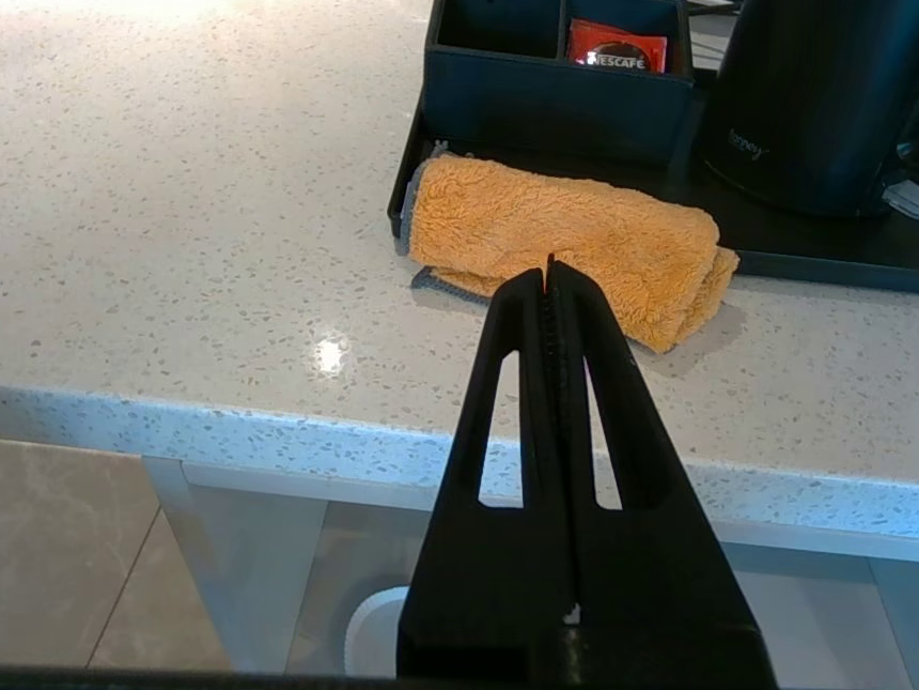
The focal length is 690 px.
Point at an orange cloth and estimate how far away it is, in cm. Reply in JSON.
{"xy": [567, 239], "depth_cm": 32.0}
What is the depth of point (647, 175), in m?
0.432
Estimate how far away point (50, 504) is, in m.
1.141
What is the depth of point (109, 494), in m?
1.171
